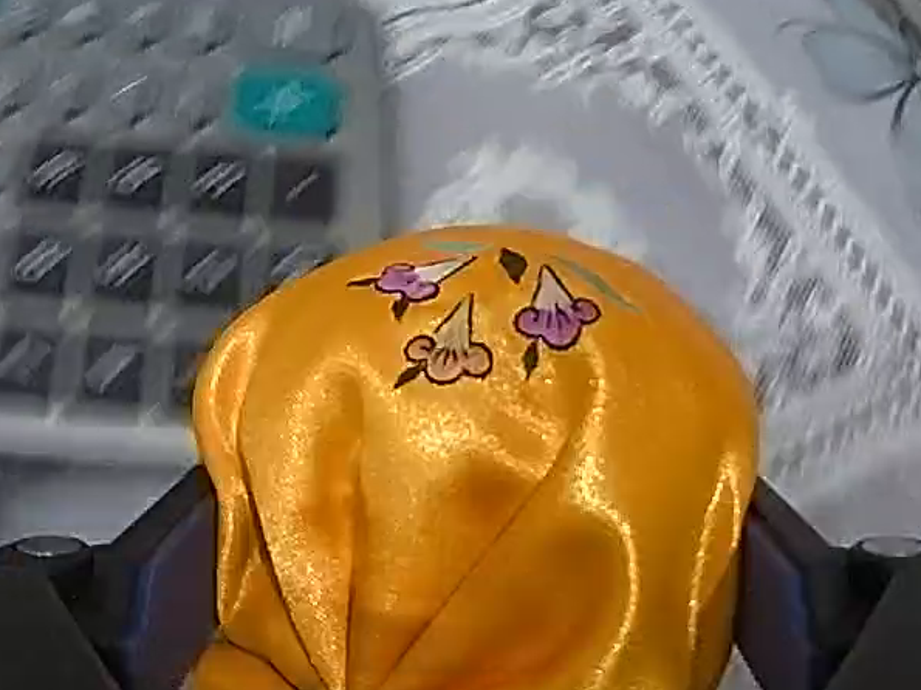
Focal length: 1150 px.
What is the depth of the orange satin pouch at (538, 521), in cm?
12.6
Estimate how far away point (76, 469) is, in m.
0.193
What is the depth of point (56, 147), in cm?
21.6
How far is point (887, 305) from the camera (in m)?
0.227
